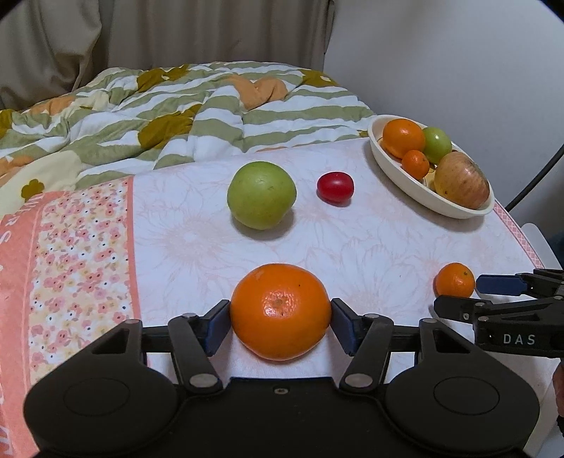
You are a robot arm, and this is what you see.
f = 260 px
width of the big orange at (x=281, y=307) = 5.5cm
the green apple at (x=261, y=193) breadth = 4.7cm
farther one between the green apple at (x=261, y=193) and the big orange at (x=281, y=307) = the green apple
